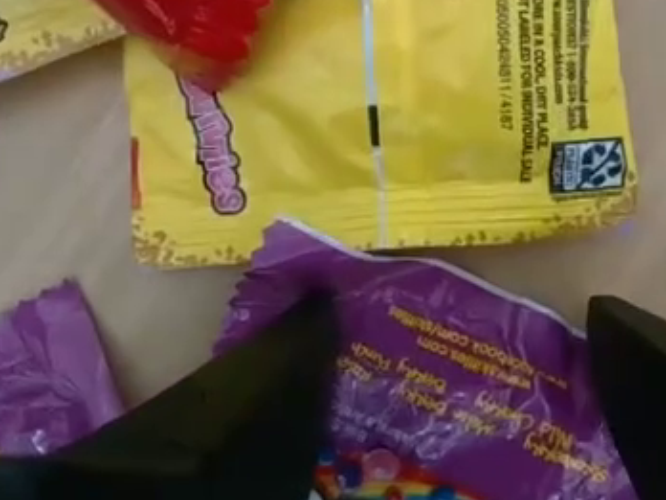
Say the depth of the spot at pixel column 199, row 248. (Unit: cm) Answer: 8.7 centimetres.
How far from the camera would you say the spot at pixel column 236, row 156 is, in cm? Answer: 8.4 centimetres.
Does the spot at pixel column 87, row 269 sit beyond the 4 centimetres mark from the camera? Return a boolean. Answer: True
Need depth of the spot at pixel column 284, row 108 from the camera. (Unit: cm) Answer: 8.1 centimetres.
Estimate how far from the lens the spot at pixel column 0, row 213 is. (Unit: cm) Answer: 9.0 centimetres.
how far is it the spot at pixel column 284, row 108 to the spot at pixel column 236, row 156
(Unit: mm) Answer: 9 millimetres.
